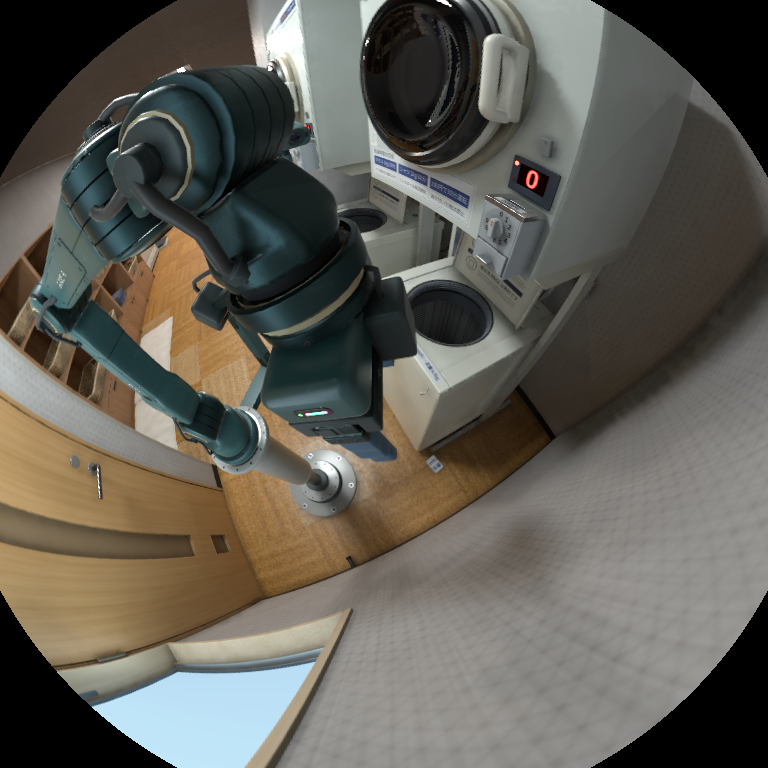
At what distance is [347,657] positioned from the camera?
235 millimetres

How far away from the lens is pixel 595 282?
0.762m

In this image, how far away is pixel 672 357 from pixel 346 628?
123.9 cm

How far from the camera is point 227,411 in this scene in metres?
0.504

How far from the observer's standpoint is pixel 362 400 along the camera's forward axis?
0.110 meters

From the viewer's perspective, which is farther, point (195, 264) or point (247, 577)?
point (195, 264)

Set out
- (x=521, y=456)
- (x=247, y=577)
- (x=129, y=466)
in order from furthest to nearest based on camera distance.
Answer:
(x=521, y=456), (x=247, y=577), (x=129, y=466)

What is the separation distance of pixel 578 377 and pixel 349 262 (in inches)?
54.65

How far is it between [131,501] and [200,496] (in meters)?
0.517

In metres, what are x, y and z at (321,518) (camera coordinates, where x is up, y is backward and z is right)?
(-0.739, -1.288, -0.344)

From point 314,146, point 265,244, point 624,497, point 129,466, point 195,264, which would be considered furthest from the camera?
point 195,264

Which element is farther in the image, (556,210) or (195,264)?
(195,264)

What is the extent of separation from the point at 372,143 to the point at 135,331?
305.4cm

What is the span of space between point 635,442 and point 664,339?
24.08 inches

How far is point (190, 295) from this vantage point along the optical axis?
2.249m

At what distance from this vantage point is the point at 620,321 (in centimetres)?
72.7

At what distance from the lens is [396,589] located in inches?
19.83

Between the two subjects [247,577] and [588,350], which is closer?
[588,350]

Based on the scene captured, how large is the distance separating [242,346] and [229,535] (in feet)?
4.533

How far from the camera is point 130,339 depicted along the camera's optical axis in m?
0.233

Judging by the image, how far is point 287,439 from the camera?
1.506 meters

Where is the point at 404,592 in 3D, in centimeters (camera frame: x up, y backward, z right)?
(-46.6, -45.8, 4.6)

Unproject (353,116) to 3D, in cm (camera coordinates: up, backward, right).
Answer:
(85.8, -52.5, -9.8)
